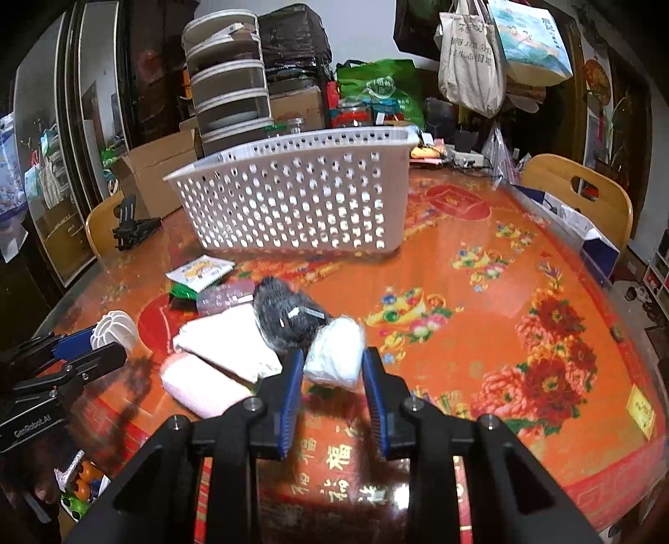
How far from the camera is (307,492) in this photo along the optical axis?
0.107 meters

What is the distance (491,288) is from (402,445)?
20.2 centimetres

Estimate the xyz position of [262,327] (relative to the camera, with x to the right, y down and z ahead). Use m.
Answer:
(-0.047, 0.027, 0.169)

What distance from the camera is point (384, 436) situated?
6.6 centimetres

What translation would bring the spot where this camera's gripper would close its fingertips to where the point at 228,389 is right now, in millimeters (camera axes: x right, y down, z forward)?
(-62, 24, 5)

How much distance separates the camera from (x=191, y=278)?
0.809 feet

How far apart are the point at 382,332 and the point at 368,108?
2.194ft

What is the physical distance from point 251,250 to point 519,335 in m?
0.305

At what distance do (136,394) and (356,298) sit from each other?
214 millimetres

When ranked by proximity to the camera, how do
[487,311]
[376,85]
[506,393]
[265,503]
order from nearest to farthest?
[265,503], [506,393], [487,311], [376,85]

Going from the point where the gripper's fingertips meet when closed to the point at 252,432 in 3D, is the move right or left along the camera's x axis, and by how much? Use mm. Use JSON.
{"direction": "left", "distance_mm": 25}

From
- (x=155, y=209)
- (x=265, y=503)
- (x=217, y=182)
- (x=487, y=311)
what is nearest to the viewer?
(x=265, y=503)

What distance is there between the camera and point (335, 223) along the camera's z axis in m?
0.246

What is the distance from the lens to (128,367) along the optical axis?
7.08 inches

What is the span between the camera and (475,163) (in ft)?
1.891

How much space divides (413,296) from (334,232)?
102 mm

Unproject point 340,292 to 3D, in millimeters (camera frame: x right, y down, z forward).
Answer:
(7, 5, 232)

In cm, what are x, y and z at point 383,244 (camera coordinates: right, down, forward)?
(5.1, -4.2, 25.1)

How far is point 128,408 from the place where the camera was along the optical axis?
146mm

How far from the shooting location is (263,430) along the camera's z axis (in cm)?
6.8

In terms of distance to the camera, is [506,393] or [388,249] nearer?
[506,393]

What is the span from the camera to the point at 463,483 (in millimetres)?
96

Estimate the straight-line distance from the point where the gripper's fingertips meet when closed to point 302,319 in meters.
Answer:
0.041

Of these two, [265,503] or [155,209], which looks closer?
[265,503]

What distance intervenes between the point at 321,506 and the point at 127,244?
564 mm

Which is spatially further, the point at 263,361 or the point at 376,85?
the point at 376,85

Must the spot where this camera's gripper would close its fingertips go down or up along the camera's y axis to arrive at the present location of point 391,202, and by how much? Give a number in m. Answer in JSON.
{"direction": "up", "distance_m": 0.112}
